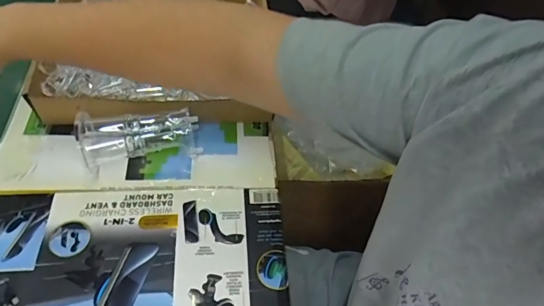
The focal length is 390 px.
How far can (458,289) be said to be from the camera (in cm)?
25.9

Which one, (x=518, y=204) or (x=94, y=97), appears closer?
(x=518, y=204)

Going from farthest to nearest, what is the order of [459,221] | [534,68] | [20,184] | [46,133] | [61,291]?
[46,133] → [20,184] → [61,291] → [459,221] → [534,68]

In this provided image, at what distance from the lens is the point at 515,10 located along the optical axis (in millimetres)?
1194

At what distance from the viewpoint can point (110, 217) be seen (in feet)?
1.43

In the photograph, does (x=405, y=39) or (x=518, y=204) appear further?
(x=405, y=39)

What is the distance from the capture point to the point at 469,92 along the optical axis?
227 mm

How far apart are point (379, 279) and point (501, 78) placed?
218mm

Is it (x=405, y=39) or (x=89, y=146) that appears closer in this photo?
(x=405, y=39)

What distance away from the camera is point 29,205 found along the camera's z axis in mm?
435

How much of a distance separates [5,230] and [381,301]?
0.40m

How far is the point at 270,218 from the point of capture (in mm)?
453

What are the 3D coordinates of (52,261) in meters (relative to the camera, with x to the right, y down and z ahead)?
(-0.226, 0.112, 0.397)

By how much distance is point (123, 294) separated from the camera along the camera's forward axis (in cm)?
38.7

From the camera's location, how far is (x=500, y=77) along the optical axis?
0.22m

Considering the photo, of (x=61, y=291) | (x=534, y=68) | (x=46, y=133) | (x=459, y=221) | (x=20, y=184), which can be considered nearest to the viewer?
(x=534, y=68)

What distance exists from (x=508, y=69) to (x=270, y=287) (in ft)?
0.98

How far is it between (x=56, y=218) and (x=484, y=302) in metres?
0.41

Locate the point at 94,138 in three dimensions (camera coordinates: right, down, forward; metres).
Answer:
(-0.209, -0.017, 0.456)

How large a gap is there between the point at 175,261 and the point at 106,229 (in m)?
0.09

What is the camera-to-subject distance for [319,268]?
560 mm

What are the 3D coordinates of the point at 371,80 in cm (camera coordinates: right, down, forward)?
(6.8, -5.0, 26.6)

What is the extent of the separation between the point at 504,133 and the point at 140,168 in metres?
0.39
